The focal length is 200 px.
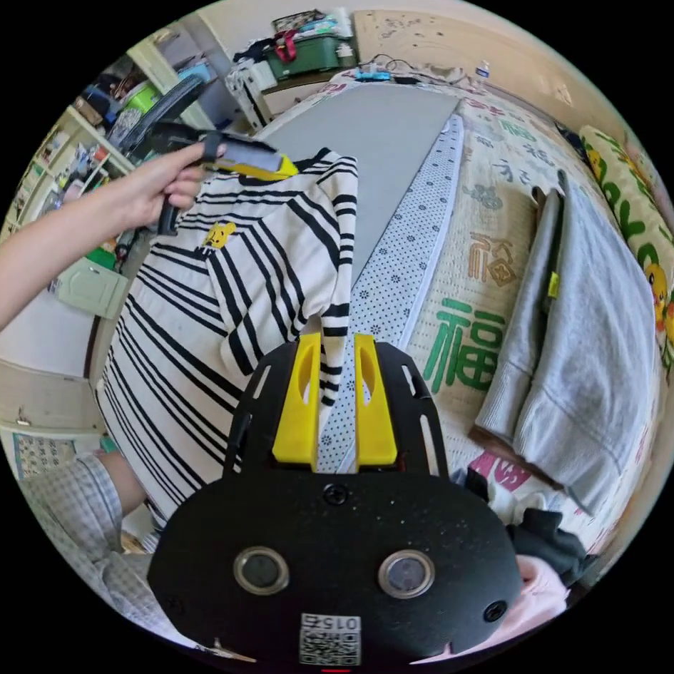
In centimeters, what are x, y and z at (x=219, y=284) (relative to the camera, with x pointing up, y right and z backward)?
(10.3, -23.0, -34.6)

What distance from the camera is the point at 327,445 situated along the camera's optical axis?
0.258m

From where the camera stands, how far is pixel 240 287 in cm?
33.4

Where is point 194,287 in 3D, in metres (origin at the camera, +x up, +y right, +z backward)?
(0.108, -0.308, -0.364)

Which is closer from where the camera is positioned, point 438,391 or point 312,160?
point 438,391

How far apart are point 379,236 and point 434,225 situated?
0.106 metres

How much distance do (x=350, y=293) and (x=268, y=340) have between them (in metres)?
0.144

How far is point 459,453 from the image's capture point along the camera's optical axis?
229 millimetres

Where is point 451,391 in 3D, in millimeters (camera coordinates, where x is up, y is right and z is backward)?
(-77, 163, -251)

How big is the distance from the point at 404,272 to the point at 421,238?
7.6cm

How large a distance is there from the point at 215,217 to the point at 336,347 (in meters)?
0.468

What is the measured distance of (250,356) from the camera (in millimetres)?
300

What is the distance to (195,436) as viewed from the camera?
292 millimetres

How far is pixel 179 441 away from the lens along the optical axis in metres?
0.297

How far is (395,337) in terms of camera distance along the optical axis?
0.275m

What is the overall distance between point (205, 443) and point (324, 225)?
44.0 centimetres

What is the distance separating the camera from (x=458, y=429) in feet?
0.781

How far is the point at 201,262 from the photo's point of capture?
14.77 inches

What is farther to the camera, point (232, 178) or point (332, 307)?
point (232, 178)

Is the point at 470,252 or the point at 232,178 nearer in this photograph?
the point at 470,252

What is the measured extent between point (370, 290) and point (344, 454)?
241 millimetres
